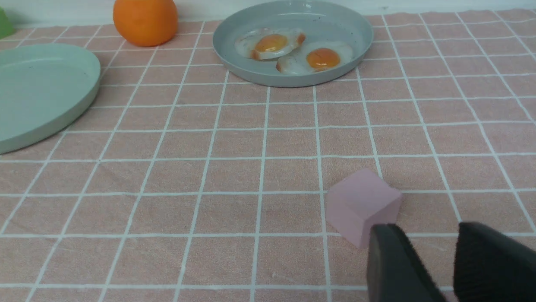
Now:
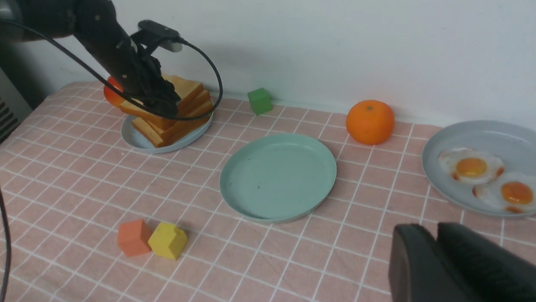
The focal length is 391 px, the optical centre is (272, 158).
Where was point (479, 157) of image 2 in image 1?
[278, 33]
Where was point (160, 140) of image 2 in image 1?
out of view
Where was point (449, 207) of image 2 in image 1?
[252, 88]
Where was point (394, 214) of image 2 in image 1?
[186, 106]
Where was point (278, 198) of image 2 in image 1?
[13, 123]
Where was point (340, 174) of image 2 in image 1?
[111, 81]
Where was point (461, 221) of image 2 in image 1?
[268, 97]
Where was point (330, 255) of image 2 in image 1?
[94, 172]
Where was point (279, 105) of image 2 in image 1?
[27, 28]
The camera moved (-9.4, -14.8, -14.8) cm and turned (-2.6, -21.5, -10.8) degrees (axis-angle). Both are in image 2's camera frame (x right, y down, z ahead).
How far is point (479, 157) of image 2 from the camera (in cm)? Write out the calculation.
In image 1: (278, 33)
Lens distortion: small
Without the rotation = (278, 33) rotated by (2.6, 21.5, 10.8) degrees = (463, 19)
Parallax in y = 19 - 157 = -138 px
Pixels from centre = 19 - 158 = -139 px
Depth = (focal length × move down - pixels from centre × move ahead) / parallax = (391 × (-14.8) - (-139) × (-14.8)) / (-138) = (-5786.8 - 2057.2) / (-138) = -7844 / (-138) = 56.8 cm
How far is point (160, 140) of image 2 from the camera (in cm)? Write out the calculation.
In image 1: out of view, so can't triangulate
Depth by eye ≈ 72.6 cm
